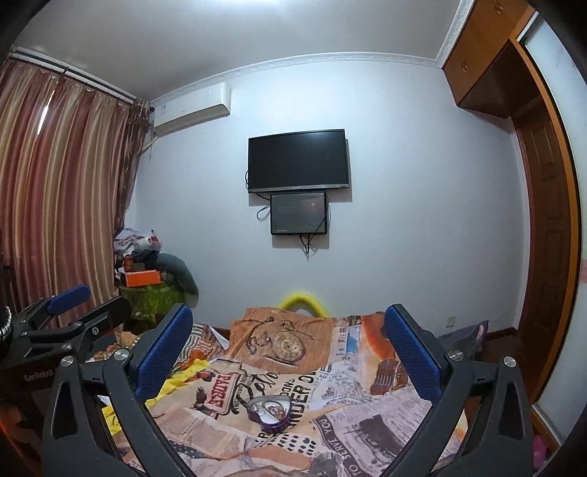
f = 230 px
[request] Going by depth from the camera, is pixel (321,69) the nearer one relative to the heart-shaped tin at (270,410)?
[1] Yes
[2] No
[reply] [2] No
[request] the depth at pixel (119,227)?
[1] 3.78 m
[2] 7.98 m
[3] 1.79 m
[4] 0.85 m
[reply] [3] 1.79 m
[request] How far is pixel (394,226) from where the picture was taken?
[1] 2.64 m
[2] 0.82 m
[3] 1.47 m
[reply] [3] 1.47 m
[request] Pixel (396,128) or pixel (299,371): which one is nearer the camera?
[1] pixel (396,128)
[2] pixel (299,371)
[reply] [2] pixel (299,371)
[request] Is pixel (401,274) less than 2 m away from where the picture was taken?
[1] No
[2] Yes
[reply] [2] Yes
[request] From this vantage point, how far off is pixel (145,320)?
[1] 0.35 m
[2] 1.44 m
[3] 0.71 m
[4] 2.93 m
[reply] [2] 1.44 m
